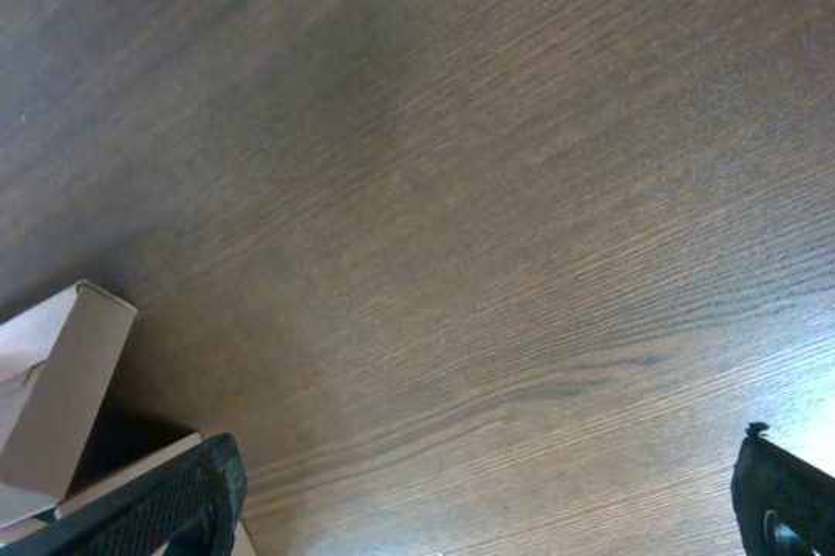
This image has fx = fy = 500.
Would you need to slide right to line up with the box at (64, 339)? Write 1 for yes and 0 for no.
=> 0
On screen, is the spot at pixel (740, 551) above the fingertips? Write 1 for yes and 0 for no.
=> 0
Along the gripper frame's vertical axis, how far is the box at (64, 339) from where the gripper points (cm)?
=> down by 9 cm
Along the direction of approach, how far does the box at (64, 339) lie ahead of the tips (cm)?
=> ~19 cm
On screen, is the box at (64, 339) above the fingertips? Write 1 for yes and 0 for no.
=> 1
